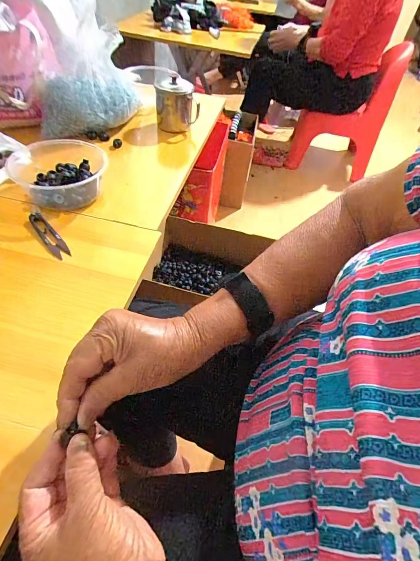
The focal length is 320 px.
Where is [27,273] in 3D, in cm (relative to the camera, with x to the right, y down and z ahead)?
(-23.5, -0.9, 40.8)

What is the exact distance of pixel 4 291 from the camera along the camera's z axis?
1.268 feet

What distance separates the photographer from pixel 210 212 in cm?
128.1

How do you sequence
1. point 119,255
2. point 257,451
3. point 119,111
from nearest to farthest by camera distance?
1. point 257,451
2. point 119,255
3. point 119,111

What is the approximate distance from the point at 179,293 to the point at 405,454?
629 millimetres

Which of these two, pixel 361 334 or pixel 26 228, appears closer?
pixel 361 334

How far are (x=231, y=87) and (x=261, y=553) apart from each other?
2.583m

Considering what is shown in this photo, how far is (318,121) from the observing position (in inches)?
59.00

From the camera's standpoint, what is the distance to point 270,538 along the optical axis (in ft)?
0.686

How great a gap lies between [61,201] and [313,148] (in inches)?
64.74

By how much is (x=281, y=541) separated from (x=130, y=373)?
151 millimetres

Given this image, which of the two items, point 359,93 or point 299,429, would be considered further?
point 359,93

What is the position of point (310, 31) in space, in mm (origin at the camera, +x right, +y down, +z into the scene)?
(413, -1022, 1299)

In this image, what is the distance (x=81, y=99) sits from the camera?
1.985 ft

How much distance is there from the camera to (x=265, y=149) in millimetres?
1778

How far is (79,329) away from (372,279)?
305 mm

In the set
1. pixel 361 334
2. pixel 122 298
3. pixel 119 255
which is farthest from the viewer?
pixel 119 255

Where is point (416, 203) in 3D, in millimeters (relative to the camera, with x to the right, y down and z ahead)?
(140, -52, 215)

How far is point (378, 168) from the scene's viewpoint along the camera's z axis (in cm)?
234.2

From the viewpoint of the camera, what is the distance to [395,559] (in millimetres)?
118

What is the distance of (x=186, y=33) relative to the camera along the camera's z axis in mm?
1272

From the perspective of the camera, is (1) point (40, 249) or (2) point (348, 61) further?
(2) point (348, 61)

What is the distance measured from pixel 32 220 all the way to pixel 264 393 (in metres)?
0.405
